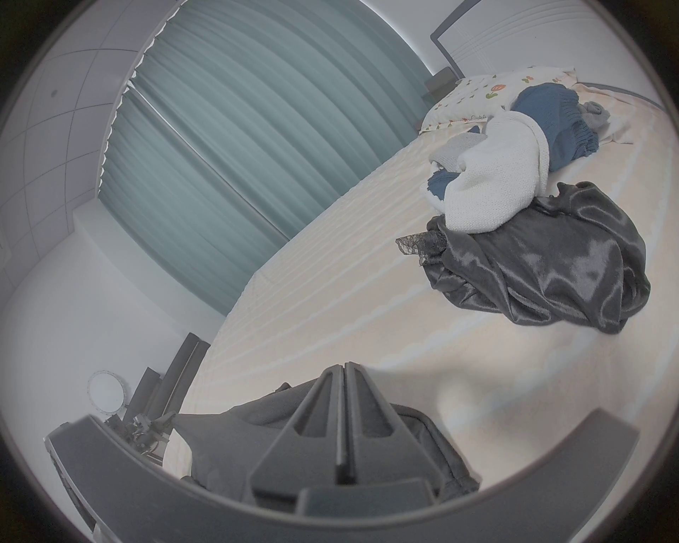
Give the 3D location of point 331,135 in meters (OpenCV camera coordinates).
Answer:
(-0.058, -0.971, 1.127)

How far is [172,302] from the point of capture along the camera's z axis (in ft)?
5.55

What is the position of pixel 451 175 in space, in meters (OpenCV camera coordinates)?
(0.147, -0.126, 0.201)

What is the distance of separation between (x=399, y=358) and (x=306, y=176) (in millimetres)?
1432

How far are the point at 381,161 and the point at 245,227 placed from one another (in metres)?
1.29

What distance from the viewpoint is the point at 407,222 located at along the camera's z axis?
0.34 metres

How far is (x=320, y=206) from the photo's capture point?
1.45m

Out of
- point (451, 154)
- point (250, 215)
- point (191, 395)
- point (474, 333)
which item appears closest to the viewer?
point (474, 333)

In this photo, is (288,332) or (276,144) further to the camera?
(276,144)

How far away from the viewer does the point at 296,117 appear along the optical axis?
104.5 cm

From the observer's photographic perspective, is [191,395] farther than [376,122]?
No

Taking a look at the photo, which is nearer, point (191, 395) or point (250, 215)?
point (191, 395)

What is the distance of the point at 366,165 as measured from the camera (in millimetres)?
1246

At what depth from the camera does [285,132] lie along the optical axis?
1.11 metres

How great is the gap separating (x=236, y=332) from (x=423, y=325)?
0.77 metres

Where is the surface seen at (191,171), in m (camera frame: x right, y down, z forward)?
(-1.263, -0.860, 1.177)

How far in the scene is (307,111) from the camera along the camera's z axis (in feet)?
3.35

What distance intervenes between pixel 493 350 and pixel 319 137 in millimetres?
1471

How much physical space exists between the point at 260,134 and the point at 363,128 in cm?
76.0

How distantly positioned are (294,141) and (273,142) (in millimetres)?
167

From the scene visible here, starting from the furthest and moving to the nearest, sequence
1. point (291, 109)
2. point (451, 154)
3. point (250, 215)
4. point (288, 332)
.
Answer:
point (250, 215)
point (291, 109)
point (288, 332)
point (451, 154)

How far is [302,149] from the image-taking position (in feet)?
3.89

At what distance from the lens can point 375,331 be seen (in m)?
0.23
